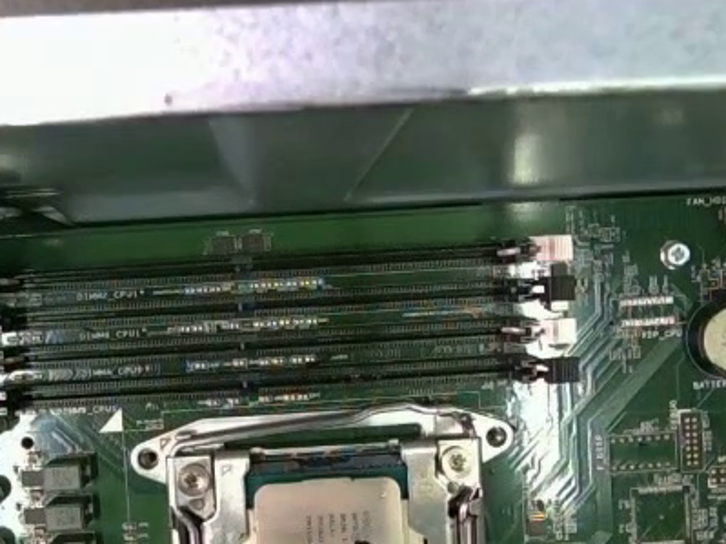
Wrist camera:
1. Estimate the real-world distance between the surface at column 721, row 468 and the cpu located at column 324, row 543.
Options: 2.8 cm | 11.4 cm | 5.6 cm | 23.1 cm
11.4 cm
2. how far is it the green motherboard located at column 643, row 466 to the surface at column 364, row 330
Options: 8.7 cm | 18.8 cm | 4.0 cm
8.7 cm
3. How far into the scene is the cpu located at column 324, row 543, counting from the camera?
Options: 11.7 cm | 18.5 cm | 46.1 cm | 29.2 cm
18.5 cm
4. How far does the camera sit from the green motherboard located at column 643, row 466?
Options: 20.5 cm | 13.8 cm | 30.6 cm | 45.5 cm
20.5 cm
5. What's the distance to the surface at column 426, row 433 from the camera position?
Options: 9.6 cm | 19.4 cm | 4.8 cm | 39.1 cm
19.4 cm
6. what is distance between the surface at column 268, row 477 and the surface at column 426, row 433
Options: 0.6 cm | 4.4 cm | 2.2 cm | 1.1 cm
4.4 cm
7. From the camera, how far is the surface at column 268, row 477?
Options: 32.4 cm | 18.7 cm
18.7 cm
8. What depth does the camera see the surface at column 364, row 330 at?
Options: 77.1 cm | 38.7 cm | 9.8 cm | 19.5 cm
19.5 cm
